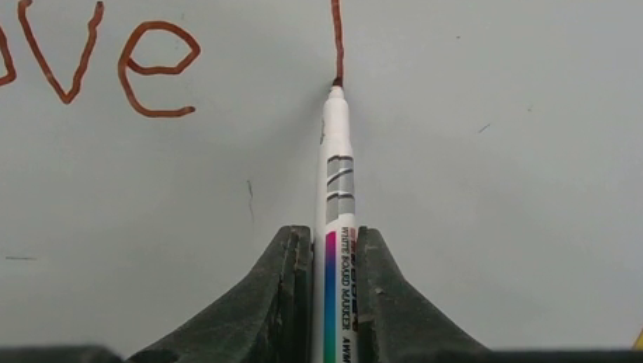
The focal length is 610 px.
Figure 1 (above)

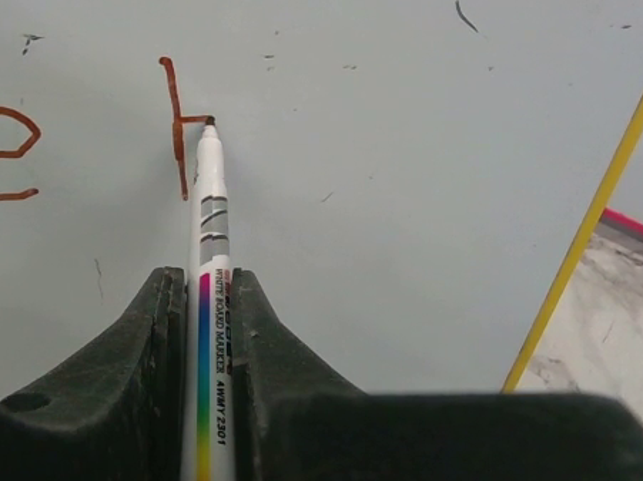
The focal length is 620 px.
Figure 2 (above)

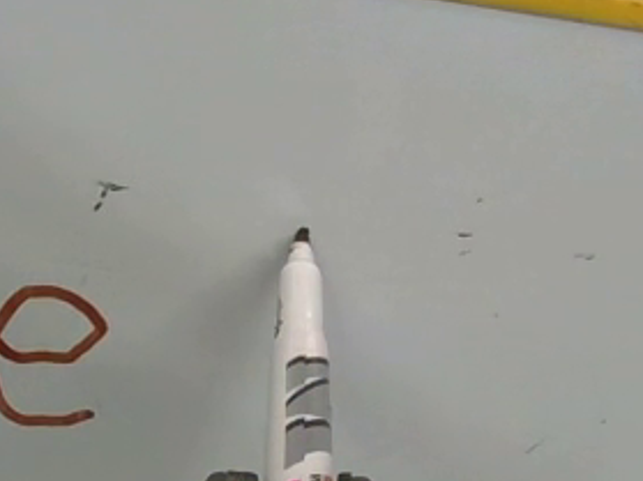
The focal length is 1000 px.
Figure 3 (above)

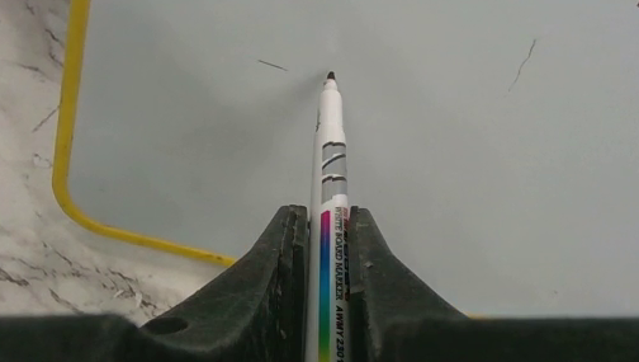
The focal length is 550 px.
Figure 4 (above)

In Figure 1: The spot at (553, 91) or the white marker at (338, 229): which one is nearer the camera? The white marker at (338, 229)
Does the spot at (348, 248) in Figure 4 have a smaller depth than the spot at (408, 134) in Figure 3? Yep
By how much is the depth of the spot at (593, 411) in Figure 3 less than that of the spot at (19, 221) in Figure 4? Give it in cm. 4.6 centimeters
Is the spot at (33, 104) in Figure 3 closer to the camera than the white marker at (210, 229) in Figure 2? Nope
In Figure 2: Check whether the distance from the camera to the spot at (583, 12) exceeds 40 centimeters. Nope
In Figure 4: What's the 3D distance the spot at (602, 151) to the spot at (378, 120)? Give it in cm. About 9.5 centimeters
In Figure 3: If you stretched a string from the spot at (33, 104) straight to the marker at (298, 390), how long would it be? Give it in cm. About 7.6 centimeters
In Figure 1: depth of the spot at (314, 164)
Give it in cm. About 21.7 centimeters
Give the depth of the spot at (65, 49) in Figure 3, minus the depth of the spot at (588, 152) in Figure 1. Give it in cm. -3.5 centimeters
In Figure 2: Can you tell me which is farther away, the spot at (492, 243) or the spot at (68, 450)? The spot at (492, 243)
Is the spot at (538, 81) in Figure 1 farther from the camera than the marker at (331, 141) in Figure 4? Yep
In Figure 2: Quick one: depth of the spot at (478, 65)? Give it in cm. About 20.7 centimeters
